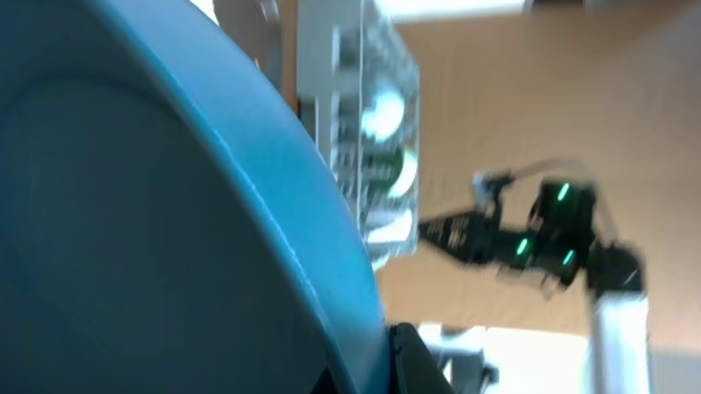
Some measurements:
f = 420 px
[request] Identify whichever of the surface at (204, 368) and the surface at (652, 247) lies farther from the camera. Tell me briefly.
[reply] The more distant is the surface at (652, 247).
[request] Nearer to camera: the surface at (411, 104), or the surface at (401, 53)? Tell me briefly.
[reply] That's the surface at (401, 53).
[request] In terms of depth, which comes first from the camera: the surface at (403, 384) or the surface at (552, 42)? Tell me briefly.
[reply] The surface at (403, 384), it seems.
[request] Estimate how far from the lens the surface at (500, 265) is. Tell me briefly.
[reply] The surface at (500, 265) sits about 54.0 centimetres away.
